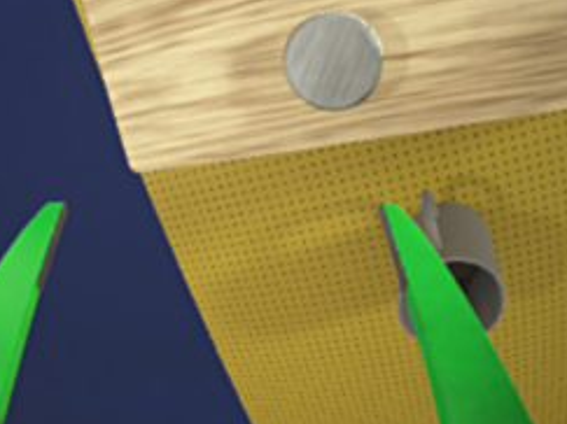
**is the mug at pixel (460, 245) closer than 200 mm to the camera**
No

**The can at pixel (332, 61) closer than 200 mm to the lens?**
No

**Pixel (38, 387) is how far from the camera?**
2190 mm from the camera.

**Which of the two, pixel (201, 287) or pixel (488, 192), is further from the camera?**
It would be pixel (201, 287).

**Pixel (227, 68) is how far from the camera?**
It's 450 mm away.

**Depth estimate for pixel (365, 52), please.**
I'd estimate 384 mm.

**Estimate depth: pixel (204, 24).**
Around 436 mm.

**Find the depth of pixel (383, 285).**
Looks like 514 mm.

